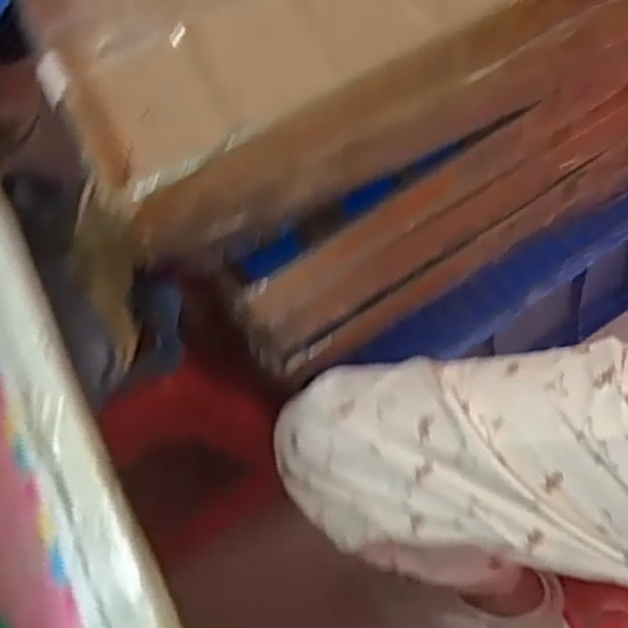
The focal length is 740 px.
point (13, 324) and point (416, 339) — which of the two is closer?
point (13, 324)

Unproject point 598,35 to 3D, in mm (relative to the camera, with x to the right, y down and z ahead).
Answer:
(211, -208, 505)

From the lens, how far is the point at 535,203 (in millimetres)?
733

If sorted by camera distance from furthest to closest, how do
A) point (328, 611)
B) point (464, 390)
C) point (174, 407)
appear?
point (328, 611) → point (174, 407) → point (464, 390)

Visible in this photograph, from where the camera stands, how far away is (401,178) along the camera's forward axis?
1.928 feet

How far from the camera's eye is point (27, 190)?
0.789 m

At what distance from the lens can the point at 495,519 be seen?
0.592 m

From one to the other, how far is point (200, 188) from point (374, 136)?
0.395 ft

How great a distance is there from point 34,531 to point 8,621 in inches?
1.51

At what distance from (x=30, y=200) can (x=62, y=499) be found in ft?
1.497

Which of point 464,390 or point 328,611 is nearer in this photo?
point 464,390

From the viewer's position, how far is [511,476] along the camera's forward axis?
1.870ft

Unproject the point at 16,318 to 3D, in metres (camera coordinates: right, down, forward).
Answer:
(-0.157, -0.002, 0.462)

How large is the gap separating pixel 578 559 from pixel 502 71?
1.232 ft

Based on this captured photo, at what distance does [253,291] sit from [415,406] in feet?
0.533

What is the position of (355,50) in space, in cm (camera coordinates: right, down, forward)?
(3.3, -20.5, 56.2)

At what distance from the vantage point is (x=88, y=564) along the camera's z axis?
39.6cm

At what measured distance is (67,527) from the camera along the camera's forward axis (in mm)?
404

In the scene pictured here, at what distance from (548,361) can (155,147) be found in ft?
1.138

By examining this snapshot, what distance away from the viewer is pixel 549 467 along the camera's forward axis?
0.565 meters

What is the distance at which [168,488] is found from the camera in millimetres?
1000

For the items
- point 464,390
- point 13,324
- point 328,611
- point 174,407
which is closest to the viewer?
point 13,324

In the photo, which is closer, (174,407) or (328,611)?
(174,407)
